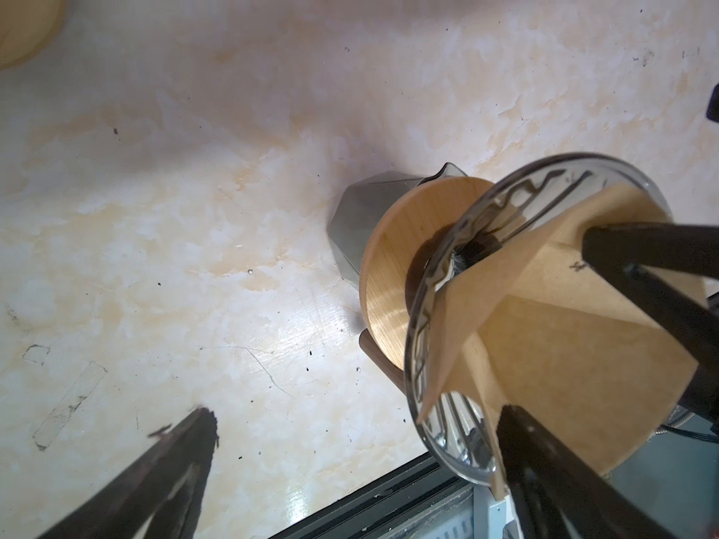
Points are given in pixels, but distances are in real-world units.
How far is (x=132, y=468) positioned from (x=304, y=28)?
9.32 inches

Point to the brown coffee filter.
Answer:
(572, 355)

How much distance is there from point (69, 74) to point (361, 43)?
18.4 cm

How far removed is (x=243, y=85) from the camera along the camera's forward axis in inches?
7.76

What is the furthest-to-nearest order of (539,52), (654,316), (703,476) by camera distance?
(703,476) → (539,52) → (654,316)

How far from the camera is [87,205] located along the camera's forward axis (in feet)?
0.615

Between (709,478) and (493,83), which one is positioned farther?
(709,478)

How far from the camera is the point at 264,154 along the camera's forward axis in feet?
0.692

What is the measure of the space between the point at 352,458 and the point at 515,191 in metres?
0.284

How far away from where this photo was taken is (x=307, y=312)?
0.247 meters

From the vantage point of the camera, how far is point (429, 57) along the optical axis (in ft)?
0.752

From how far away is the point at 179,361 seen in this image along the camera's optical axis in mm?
226

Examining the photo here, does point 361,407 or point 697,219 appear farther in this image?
point 697,219

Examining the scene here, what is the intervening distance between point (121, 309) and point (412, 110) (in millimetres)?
253

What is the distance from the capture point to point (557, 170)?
0.295 ft

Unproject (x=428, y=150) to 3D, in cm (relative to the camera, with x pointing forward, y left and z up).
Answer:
(24.7, -5.7, 9.3)

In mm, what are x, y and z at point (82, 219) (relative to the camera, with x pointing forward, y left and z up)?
(188, 177, 30)

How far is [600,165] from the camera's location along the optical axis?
92 mm
